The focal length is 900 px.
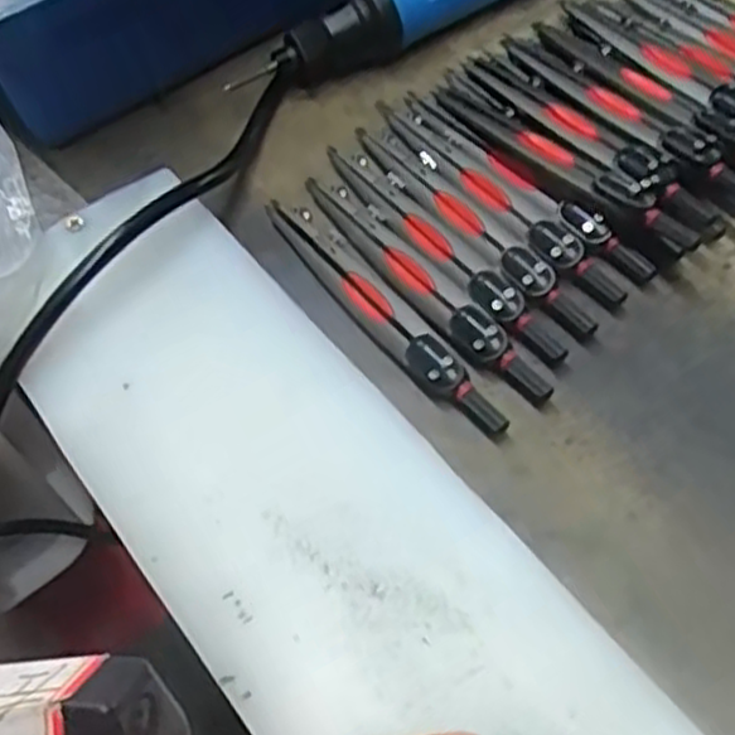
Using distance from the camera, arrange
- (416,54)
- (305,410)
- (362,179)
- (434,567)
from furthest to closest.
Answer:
(416,54) → (362,179) → (305,410) → (434,567)

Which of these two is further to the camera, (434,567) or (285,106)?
(285,106)

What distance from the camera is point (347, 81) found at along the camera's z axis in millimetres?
388

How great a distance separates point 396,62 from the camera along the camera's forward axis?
0.390 m

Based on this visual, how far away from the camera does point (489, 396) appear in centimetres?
30.0

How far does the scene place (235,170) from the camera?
1.164 feet

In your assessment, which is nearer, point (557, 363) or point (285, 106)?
point (557, 363)

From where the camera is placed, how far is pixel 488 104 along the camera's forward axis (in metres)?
0.363

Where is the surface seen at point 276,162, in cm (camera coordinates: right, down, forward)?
(-3.7, -8.4, 36.7)

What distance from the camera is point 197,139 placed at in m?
0.366

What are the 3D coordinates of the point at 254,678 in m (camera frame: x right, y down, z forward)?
(-0.032, 0.088, 0.256)

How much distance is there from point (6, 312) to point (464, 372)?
150 millimetres

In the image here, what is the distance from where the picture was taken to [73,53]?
0.361 m

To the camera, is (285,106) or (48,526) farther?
(48,526)

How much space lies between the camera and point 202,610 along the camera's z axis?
10.57 inches

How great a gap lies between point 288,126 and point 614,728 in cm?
26.2

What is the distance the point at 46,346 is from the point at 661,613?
220 mm

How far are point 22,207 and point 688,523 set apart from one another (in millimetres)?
234

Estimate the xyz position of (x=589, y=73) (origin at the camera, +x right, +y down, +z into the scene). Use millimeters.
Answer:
(89, -118, 356)

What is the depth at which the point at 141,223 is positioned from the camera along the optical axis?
32.3 cm

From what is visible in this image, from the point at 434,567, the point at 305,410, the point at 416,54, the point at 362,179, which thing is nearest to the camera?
the point at 434,567

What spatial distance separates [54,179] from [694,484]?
0.276 m

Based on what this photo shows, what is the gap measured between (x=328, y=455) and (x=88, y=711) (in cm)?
12.8
